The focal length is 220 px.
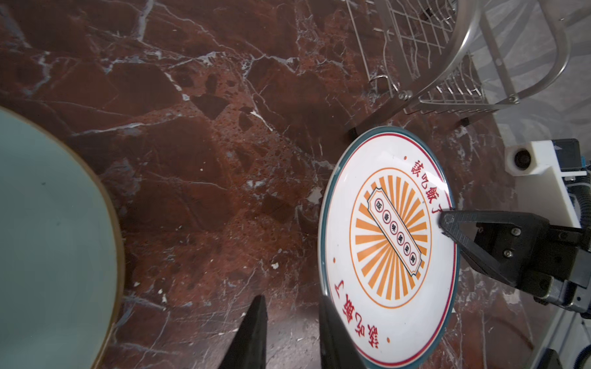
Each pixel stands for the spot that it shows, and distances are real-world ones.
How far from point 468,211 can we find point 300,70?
0.760 ft

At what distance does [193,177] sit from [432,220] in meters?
0.23

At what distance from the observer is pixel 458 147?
410 millimetres

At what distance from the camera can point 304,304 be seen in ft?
0.67

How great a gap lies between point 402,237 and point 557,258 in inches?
5.18

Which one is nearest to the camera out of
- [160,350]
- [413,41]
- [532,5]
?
[160,350]

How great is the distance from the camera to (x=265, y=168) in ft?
0.70

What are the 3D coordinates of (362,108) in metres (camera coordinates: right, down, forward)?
(0.092, -0.097, 0.302)

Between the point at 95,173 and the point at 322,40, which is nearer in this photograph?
the point at 95,173

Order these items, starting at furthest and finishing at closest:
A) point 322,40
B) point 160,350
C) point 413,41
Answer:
point 413,41 > point 322,40 > point 160,350

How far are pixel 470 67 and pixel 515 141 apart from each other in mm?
209

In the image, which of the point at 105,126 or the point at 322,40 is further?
the point at 322,40

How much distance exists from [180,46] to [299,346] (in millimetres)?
273

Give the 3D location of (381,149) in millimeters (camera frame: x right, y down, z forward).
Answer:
(73, -28, 189)

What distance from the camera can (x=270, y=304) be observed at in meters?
0.19

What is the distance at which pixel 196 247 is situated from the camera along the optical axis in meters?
0.17

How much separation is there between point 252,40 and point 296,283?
24.0cm

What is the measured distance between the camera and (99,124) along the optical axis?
0.16 metres

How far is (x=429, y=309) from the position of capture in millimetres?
203

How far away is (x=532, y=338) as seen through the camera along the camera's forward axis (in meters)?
0.39

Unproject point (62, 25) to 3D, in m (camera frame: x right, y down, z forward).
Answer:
(-0.171, -0.109, 0.161)

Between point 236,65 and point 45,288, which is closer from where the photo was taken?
point 45,288

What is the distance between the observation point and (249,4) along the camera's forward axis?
0.813 feet
